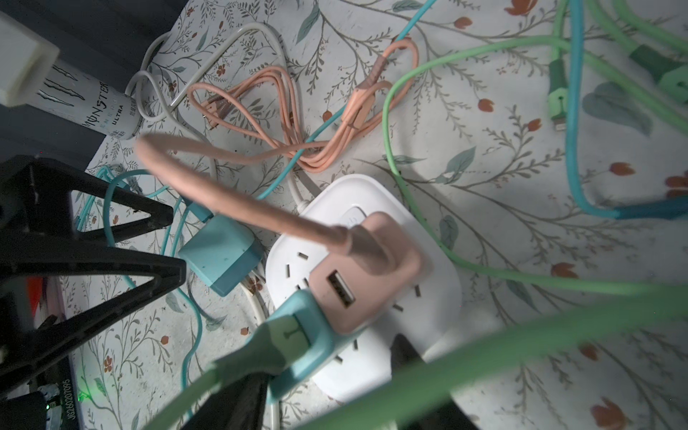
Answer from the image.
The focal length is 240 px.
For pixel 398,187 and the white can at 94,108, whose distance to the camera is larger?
It's the white can at 94,108.

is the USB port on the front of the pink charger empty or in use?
The visible USB port on the pink charger is empty.

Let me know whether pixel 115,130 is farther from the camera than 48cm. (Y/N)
N

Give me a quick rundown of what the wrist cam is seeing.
A white power strip sits on a floral-patterned cloth with pink and teal charger blocks on it. Pink, green, teal and white cables run all around, and a drink can lies at the upper left. Black gripper parts show at the left and bottom edges.

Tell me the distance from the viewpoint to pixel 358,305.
8.3cm or so.

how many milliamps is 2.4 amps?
2.4 amps is 2400 milliamps.

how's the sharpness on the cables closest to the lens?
Blurry, out of focus up close.

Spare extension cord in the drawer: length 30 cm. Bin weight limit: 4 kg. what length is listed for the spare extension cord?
The spare extension cord is listed as 30 cm long.

